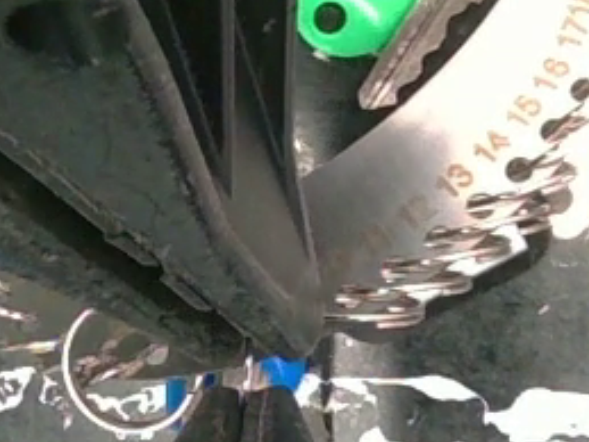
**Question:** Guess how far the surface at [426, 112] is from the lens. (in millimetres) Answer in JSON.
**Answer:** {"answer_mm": 165}

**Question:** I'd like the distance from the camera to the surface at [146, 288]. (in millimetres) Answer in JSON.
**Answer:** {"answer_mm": 120}

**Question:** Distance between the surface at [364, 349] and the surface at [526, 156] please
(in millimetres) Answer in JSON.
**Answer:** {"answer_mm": 55}

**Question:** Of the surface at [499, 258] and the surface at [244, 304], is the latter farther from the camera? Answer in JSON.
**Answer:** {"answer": false}

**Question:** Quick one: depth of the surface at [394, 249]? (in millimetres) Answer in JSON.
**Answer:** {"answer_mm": 164}

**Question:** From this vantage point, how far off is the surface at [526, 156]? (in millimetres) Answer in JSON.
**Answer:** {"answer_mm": 163}

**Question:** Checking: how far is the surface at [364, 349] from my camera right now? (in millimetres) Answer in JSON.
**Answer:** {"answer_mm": 197}

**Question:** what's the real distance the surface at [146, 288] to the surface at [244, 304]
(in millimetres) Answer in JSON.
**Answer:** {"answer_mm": 12}

